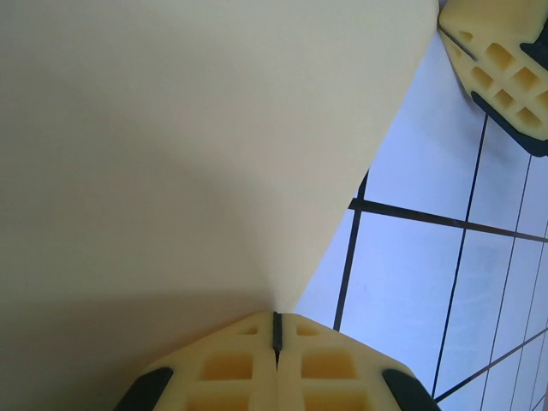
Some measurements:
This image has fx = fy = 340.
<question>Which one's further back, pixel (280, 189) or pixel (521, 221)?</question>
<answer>pixel (521, 221)</answer>
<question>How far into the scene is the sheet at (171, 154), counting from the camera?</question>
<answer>2.8 inches</answer>
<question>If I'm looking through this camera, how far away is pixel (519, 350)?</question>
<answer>12.2 inches</answer>
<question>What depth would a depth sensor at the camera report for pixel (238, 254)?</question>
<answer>3.3 inches</answer>
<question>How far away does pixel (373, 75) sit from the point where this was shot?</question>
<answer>4.4 inches</answer>
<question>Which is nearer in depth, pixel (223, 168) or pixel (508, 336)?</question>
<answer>pixel (223, 168)</answer>
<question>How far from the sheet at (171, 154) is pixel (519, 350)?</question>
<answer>14.7 inches</answer>
